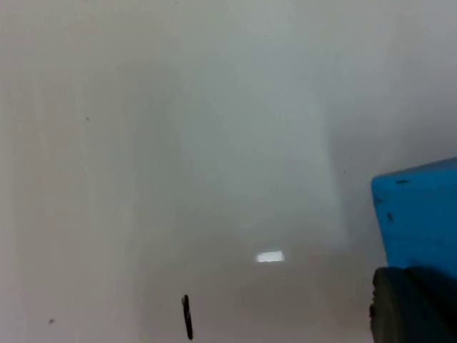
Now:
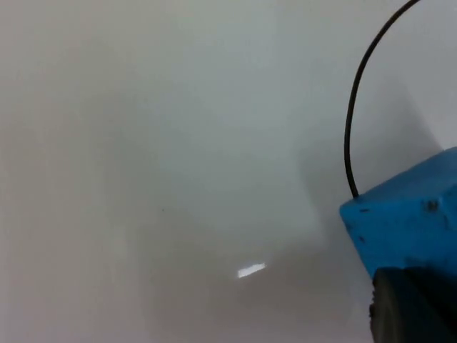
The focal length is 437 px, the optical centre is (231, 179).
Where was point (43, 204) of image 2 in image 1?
[225, 155]
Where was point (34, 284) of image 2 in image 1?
[213, 232]
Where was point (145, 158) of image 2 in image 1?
[321, 120]
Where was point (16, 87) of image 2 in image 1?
[205, 35]
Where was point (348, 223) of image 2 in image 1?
moved
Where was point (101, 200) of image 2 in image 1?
[278, 158]
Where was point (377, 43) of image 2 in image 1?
out of view
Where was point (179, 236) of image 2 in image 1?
[348, 203]
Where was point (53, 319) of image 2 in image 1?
[228, 269]
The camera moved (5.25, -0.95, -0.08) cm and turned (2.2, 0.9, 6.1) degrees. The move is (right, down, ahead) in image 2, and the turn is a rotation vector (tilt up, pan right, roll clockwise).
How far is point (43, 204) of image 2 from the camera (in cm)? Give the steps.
In image 1: (225, 155)
Lens distortion: small
Corrected for the turn = (225, 155) rotated by (-2.2, -0.9, -6.1) degrees = (217, 173)
Parallax in x = 217 - 43 = 174 px
Pixels from centre = 217 - 231 = -14 px
Depth = (focal length * move right - pixels from centre * move ahead) / parallax = (437 * 5.25 - (-14) * (-0.08)) / 174 = (2294.25 - 1.12) / 174 = 2293.13 / 174 = 13.2 cm
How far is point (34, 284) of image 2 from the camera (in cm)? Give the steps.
In image 1: (213, 232)
Lens distortion: small
Corrected for the turn = (213, 232) rotated by (-2.2, -0.9, -6.1) degrees = (213, 251)
Parallax in x = 213 - 34 = 179 px
Pixels from centre = 213 - 231 = -18 px
Depth = (focal length * move right - pixels from centre * move ahead) / parallax = (437 * 5.25 - (-18) * (-0.08)) / 179 = (2294.25 - 1.44) / 179 = 2292.81 / 179 = 12.8 cm
